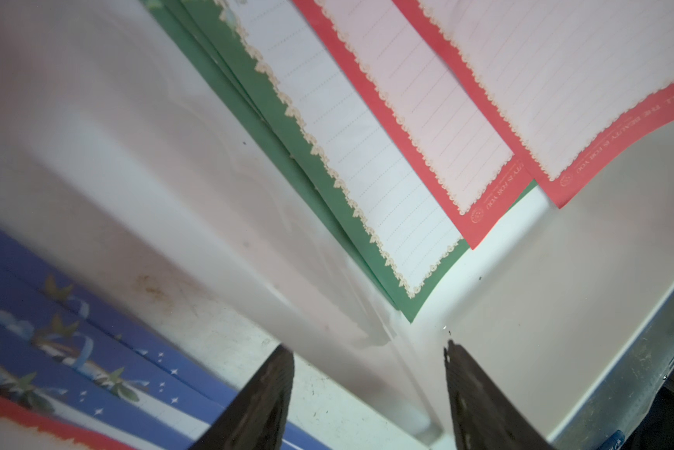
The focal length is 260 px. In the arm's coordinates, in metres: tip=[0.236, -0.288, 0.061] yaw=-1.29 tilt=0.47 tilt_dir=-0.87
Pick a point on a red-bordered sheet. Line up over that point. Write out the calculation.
Red-bordered sheet: at (471, 172)
Where the gripper would land: (329, 290)
Gap right in the picture ~ 0.086 m
Gap up in the picture ~ 0.054 m
Picture right, in the arm's axes = (cos(yaw), sin(yaw)) = (cos(-1.29), sin(-1.29)) = (0.277, -0.961)
Picture up, in the arm's axes = (-sin(yaw), cos(yaw)) = (0.961, 0.277)
Move = gap right * picture right + gap up * picture up = 0.086 * (0.277, -0.961) + 0.054 * (0.961, 0.277) = (0.076, -0.068) m
Goal = tip + move = (0.236, -0.288) + (0.076, -0.068) = (0.312, -0.356) m
Distance to move = sqrt(0.076**2 + (-0.068)**2) = 0.102 m
Lined up to begin with (within 0.02 m)? 0.102 >= 0.02, so no
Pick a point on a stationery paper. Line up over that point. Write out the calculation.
Stationery paper: at (580, 65)
Where the gripper would land: (329, 290)
Gap right in the picture ~ 0.154 m
Gap up in the picture ~ 0.111 m
Picture right, in the arm's axes = (cos(yaw), sin(yaw)) = (cos(-1.29), sin(-1.29)) = (0.277, -0.961)
Picture up, in the arm's axes = (-sin(yaw), cos(yaw)) = (0.961, 0.277)
Move = gap right * picture right + gap up * picture up = 0.154 * (0.277, -0.961) + 0.111 * (0.961, 0.277) = (0.149, -0.117) m
Goal = tip + move = (0.236, -0.288) + (0.149, -0.117) = (0.385, -0.405) m
Distance to move = sqrt(0.149**2 + (-0.117)**2) = 0.189 m
Lined up to begin with (within 0.02 m)? 0.189 >= 0.02, so no
